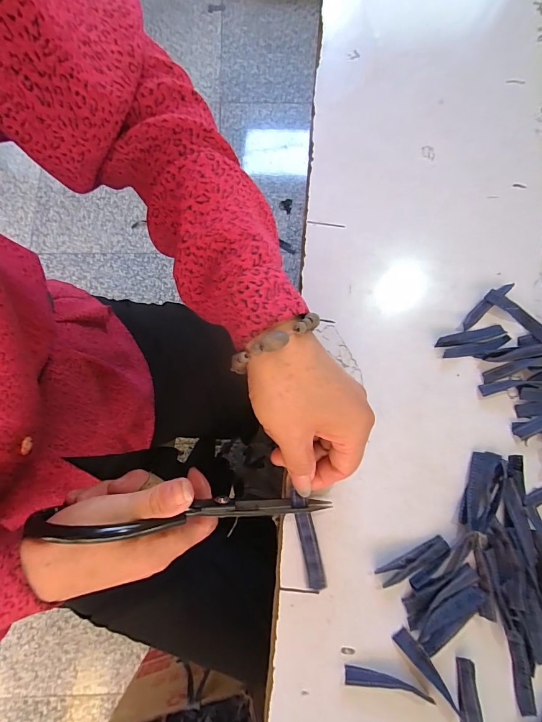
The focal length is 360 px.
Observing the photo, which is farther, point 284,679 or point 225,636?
point 225,636

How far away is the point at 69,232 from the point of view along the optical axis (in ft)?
3.865

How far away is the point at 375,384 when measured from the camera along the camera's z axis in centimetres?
28.9

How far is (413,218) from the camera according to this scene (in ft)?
1.056

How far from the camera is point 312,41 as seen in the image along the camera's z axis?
1.379 meters

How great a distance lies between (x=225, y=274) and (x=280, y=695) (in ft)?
0.906

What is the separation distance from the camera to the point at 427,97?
0.354 metres

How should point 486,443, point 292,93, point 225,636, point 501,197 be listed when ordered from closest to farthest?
point 486,443 < point 501,197 < point 225,636 < point 292,93

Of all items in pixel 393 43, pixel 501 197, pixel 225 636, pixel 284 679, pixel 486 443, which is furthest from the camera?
pixel 225 636

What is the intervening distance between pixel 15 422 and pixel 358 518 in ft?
0.821

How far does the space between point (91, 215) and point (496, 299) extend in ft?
4.147

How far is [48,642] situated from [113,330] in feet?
3.113

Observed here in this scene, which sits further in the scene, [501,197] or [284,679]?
[501,197]

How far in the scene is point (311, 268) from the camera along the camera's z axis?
310 mm

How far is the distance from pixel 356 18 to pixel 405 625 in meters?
0.554

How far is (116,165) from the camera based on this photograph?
0.773 feet

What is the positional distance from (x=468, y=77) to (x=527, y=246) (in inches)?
7.34

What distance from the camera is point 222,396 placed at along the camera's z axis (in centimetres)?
65.1

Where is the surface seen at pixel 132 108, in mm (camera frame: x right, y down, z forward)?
(-84, -152, 217)

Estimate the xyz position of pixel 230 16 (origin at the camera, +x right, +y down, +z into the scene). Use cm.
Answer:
(-16.0, -137.3, 143.4)

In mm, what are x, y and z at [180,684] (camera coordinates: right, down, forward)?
(-180, 642, 714)

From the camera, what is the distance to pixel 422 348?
11.65 inches

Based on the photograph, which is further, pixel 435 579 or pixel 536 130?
pixel 536 130
